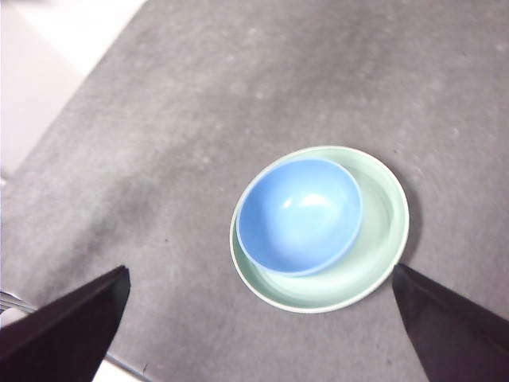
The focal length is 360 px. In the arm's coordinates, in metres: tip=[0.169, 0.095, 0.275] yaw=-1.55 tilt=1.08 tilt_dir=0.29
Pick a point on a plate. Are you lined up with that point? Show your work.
Plate: pixel (382, 231)
Where the gripper would land if lowered straight down: below the picture
Error right in the picture: about 0.022 m
Error up in the picture: about 0.145 m
Picture right, in the arm's axes = (cos(yaw), sin(yaw)) = (cos(-1.55), sin(-1.55)) = (0.021, -1.000)
Picture up, in the arm's axes = (-sin(yaw), cos(yaw)) = (1.000, 0.021)
Move = error right * picture right + error up * picture up = 0.022 * (0.021, -1.000) + 0.145 * (1.000, 0.021) = (0.145, -0.019) m
Target = tip + move = (0.169, 0.095) + (0.145, -0.019) = (0.314, 0.076) m
Length of the move = sqrt(0.145^2 + (-0.019)^2) = 0.146 m
Lined up (within 0.02 m)? 0.146 >= 0.02, so no
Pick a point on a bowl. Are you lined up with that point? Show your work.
Bowl: pixel (301, 215)
Where the gripper would land if lowered straight down: below the picture
Error right in the picture: about -0.064 m
Error up in the picture: about 0.184 m
Picture right, in the arm's axes = (cos(yaw), sin(yaw)) = (cos(-1.55), sin(-1.55)) = (0.021, -1.000)
Picture up, in the arm's axes = (-sin(yaw), cos(yaw)) = (1.000, 0.021)
Move = error right * picture right + error up * picture up = -0.064 * (0.021, -1.000) + 0.184 * (1.000, 0.021) = (0.183, 0.068) m
Target = tip + move = (0.169, 0.095) + (0.183, 0.068) = (0.352, 0.163) m
Length of the move = sqrt(0.183^2 + 0.068^2) = 0.195 m
Lined up (within 0.02 m)? 0.195 >= 0.02, so no
